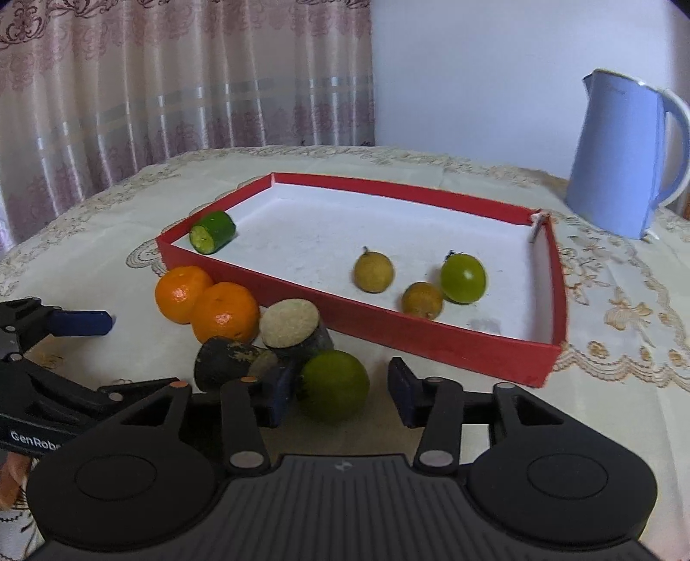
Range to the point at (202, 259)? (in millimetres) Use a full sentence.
The point at (202, 259) appears at a camera distance of 224 millimeters.

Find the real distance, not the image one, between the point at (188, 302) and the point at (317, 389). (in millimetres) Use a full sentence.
The vector from the point at (188, 302) to the point at (317, 389) has a length of 118 millimeters.

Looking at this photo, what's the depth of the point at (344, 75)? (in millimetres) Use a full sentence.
The camera is separated from the point at (344, 75) by 1120 millimeters.

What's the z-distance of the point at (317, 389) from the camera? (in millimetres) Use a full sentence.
The camera depth at the point at (317, 389) is 140 millimeters.

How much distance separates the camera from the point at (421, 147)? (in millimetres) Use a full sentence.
The estimated depth of the point at (421, 147) from the camera is 1179 millimeters.

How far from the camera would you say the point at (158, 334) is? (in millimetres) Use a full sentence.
From the viewpoint of this photo, the point at (158, 334) is 205 millimeters away.

